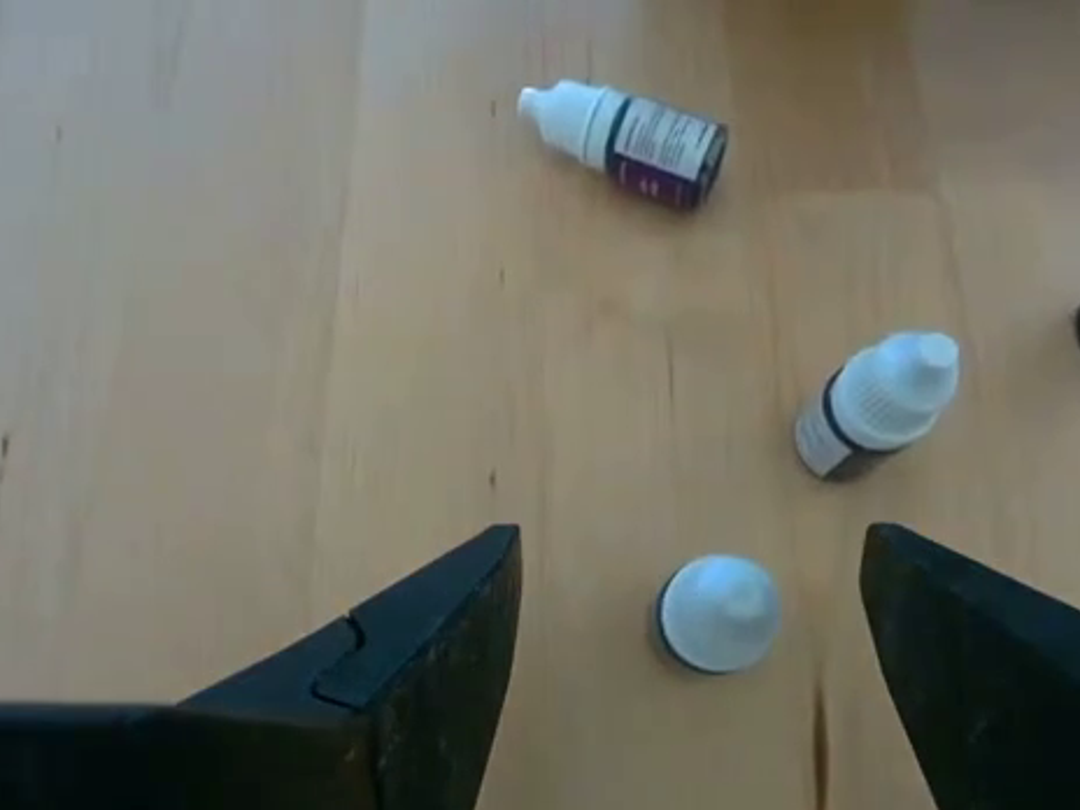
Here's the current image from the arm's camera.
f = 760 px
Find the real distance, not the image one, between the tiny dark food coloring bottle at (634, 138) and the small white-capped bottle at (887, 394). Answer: 7.9 centimeters
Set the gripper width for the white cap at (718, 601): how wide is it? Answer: 2.1 centimeters
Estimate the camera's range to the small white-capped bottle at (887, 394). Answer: 12.1 centimeters
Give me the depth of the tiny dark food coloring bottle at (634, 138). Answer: 16.0 centimeters
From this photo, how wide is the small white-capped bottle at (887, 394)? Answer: 1.8 centimeters
